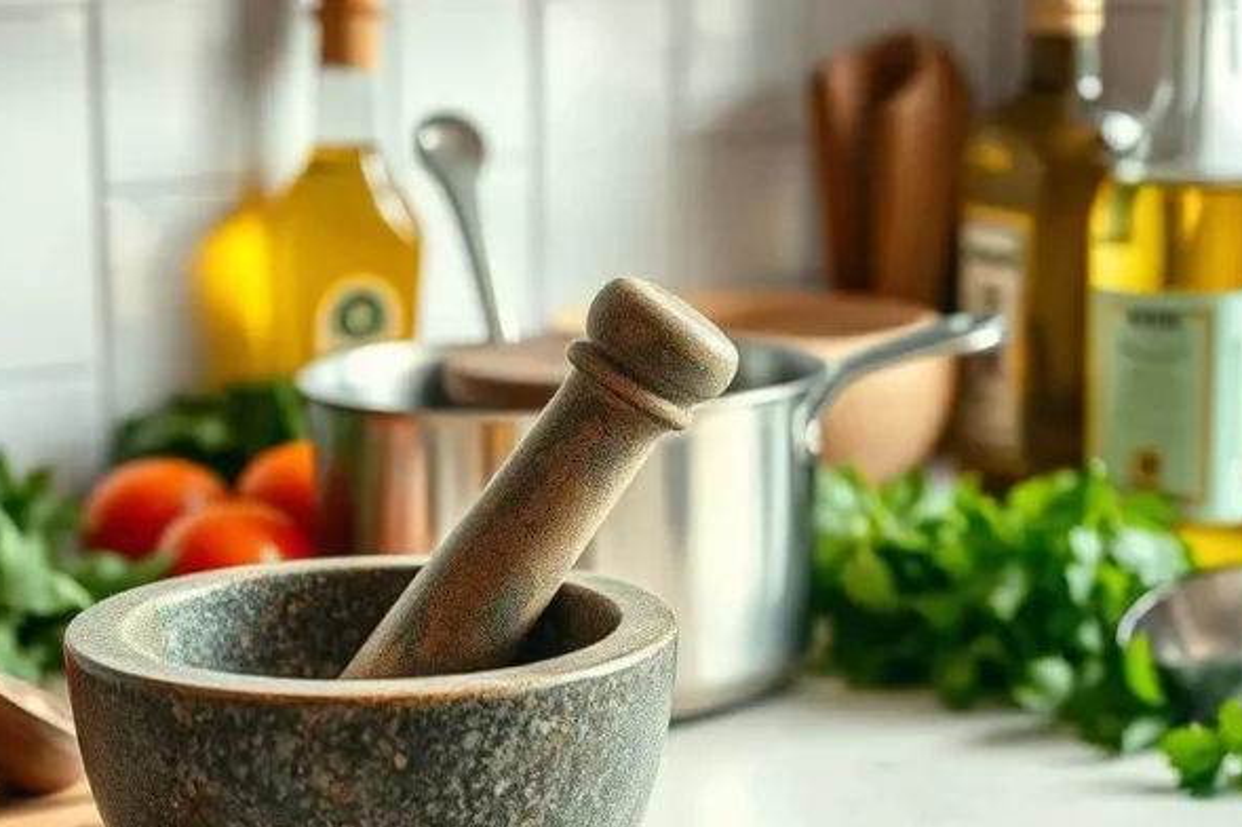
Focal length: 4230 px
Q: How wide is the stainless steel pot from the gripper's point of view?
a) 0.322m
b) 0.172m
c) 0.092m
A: b)
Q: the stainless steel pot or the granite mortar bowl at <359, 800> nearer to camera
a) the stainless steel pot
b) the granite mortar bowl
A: b)
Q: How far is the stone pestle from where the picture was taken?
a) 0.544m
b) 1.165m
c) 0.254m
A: b)
